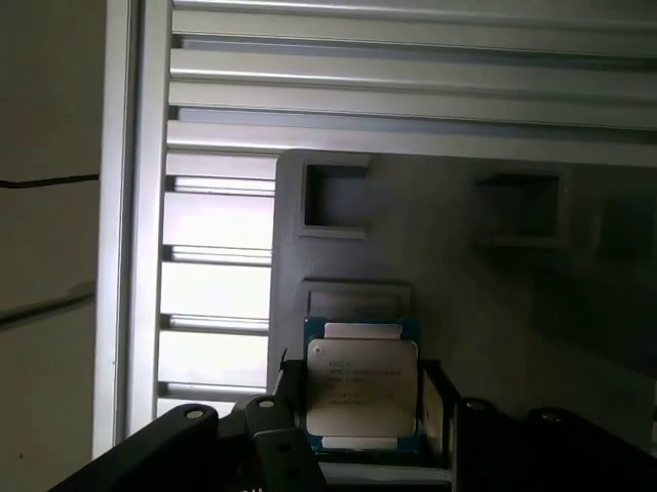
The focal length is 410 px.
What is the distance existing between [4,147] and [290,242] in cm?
119.7

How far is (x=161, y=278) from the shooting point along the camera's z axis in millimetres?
231

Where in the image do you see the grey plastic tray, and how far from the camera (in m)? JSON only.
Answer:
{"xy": [482, 296], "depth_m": 0.224}

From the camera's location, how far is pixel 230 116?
0.23m

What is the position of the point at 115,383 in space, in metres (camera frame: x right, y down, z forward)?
(-0.123, 0.077, 0.232)

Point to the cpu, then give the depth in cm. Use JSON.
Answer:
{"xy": [361, 384], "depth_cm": 15.4}

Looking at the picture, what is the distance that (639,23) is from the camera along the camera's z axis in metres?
0.22

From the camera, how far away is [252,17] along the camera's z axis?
22.5 cm

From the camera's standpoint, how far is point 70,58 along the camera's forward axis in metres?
1.04

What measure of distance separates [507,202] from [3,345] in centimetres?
132.6

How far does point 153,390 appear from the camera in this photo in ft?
0.77

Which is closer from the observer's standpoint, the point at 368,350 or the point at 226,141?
the point at 368,350

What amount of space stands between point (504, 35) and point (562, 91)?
4.5cm

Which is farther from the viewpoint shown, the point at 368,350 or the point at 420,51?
the point at 420,51

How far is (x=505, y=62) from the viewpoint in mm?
225

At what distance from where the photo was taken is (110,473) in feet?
0.26

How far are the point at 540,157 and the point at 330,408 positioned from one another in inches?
6.99

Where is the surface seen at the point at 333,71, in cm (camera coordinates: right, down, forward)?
(0.2, -10.0, 22.5)
